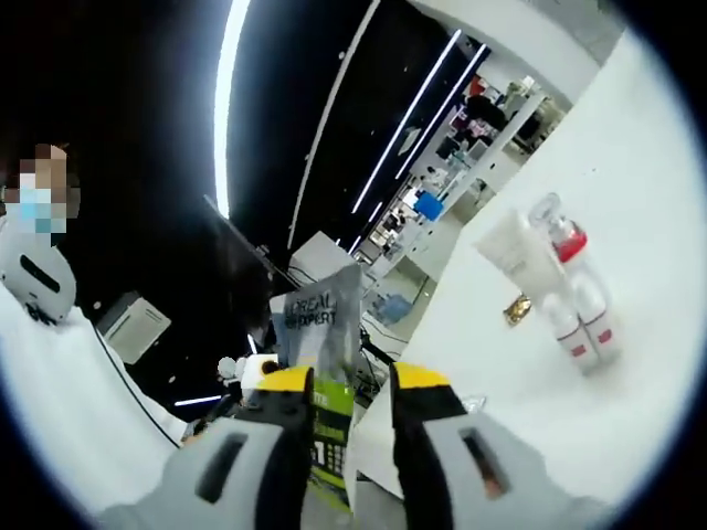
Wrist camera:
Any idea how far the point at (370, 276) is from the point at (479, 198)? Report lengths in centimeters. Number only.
235
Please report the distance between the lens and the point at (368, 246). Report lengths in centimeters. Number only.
589
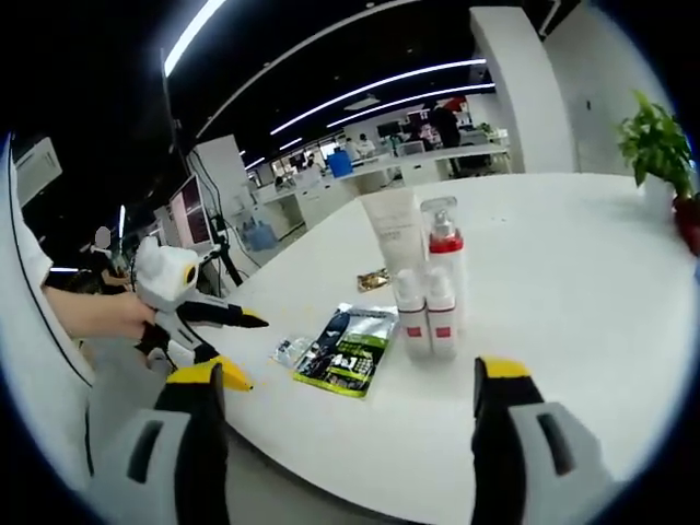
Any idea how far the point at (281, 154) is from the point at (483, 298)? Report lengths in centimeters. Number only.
598
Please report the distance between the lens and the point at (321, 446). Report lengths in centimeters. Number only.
18
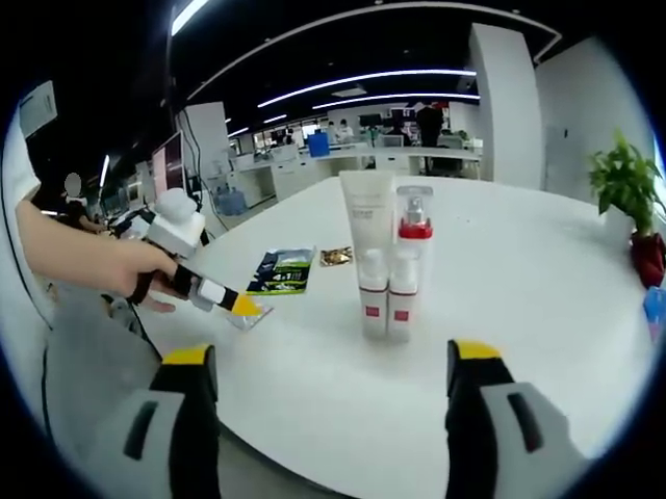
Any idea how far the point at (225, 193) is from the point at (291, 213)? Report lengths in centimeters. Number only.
328
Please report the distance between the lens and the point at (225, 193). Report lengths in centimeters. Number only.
339
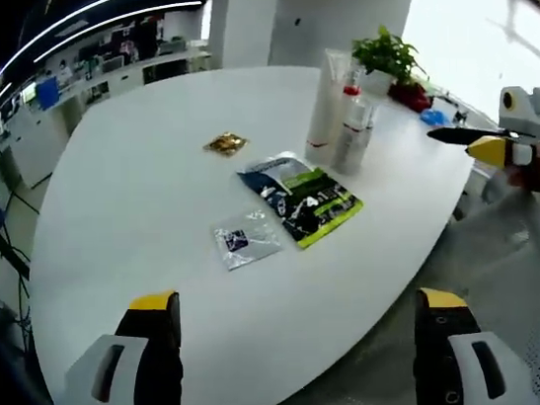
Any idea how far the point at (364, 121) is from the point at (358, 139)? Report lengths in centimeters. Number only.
3
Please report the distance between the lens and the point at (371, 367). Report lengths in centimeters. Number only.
13
